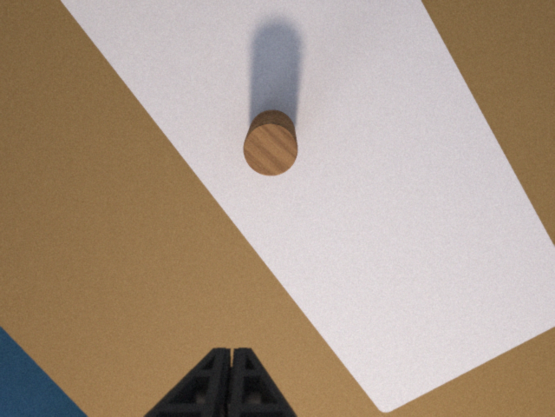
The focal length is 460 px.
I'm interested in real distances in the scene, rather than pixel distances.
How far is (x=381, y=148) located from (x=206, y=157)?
0.15m

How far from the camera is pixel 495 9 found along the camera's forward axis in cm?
36.8

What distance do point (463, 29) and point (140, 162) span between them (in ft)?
0.96

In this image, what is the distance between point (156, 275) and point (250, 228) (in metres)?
0.10

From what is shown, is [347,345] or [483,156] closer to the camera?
[483,156]

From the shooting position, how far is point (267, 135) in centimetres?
33.5

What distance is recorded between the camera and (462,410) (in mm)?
502

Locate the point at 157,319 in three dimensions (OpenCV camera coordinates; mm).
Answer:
(-121, 111, 466)

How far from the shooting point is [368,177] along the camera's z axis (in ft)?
1.36

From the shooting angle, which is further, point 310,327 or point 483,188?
point 310,327

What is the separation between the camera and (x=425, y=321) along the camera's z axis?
1.524ft

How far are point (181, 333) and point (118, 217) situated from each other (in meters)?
0.14

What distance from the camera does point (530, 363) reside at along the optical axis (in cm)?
48.1

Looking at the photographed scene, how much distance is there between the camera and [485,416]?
504 millimetres

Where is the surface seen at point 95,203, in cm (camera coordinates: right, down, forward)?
(-16.6, -0.4, 42.5)

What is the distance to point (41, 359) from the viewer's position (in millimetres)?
484

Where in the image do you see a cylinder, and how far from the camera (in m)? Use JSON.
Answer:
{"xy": [270, 143], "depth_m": 0.337}

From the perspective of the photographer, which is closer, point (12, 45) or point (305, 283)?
point (12, 45)
